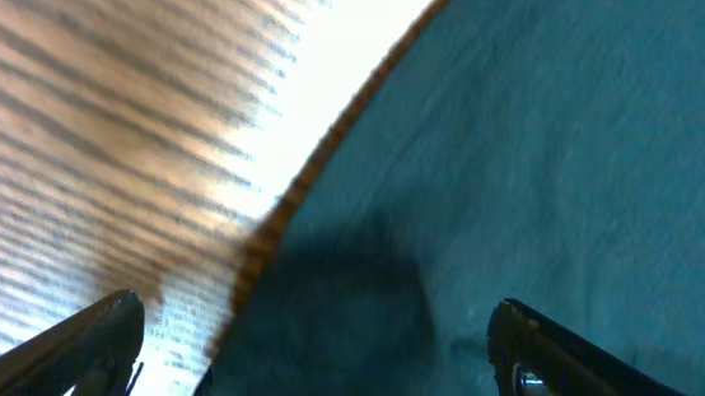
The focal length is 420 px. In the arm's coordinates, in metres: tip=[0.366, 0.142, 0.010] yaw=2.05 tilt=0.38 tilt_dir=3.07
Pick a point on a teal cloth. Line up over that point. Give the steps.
Teal cloth: pixel (523, 180)
Going straight down, the gripper lands at: (301, 280)
Error right in the picture ≈ 0.068 m
Error up in the picture ≈ 0.027 m
Picture right, in the arm's axes = (cos(yaw), sin(yaw)) = (cos(2.05), sin(2.05)) = (-0.461, 0.887)
Picture up, in the arm's axes = (-sin(yaw), cos(yaw)) = (-0.887, -0.461)
Move = error right × picture right + error up × picture up = 0.068 × (-0.461, 0.887) + 0.027 × (-0.887, -0.461) = (-0.055, 0.048) m
Target = tip + move = (0.366, 0.142) + (-0.055, 0.048) = (0.311, 0.190) m
Distance to move = √((-0.055)² + 0.048²) = 0.073 m
Lined up before moving (within 0.02 m)? 0.073 ≥ 0.02, so no
